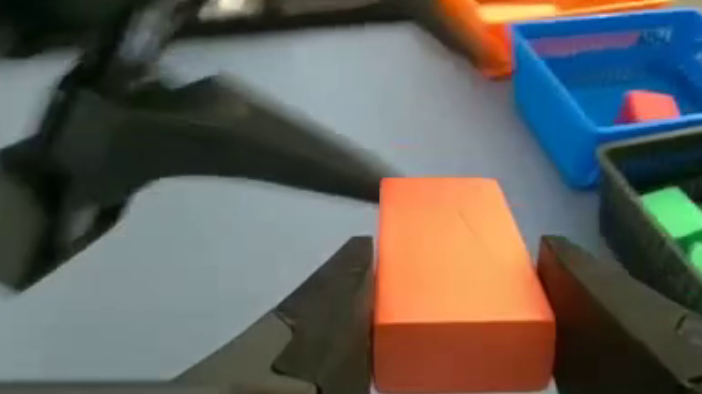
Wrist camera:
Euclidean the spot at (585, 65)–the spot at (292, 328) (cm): 38.3
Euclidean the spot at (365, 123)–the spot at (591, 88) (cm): 16.9
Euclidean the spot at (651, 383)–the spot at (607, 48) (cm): 37.8
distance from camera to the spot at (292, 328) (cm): 7.1
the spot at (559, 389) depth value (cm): 9.1
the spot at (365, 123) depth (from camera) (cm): 37.5
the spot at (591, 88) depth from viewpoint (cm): 40.9
